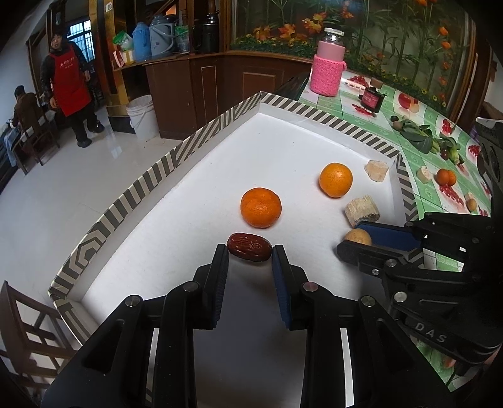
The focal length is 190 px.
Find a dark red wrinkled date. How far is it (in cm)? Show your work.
Position in the image: (250, 247)
Edge pixels: (227, 242), (271, 251)
Size in the image = sqrt((271 - 227)^2 + (251 - 242)^2) = 45 px
True size ≈ 2.8 cm
Distance from the camera = focal length * true size / size in the image = 190 * 2.8 / 45 = 11.8 cm
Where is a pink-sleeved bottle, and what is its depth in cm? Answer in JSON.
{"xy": [329, 64], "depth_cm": 33.8}
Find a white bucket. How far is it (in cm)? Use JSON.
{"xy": [140, 108], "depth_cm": 133.1}
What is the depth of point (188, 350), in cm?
4.7
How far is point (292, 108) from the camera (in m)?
0.25
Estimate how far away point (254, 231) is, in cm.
14.9
